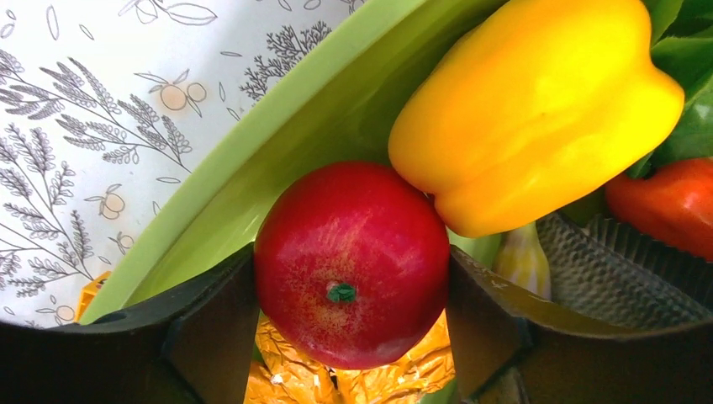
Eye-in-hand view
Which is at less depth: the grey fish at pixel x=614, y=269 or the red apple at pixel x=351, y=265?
The red apple
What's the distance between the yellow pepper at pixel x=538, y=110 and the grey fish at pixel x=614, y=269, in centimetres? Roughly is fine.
11 cm
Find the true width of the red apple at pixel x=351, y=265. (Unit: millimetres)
66 mm
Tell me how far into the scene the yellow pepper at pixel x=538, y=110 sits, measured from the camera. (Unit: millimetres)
98 mm
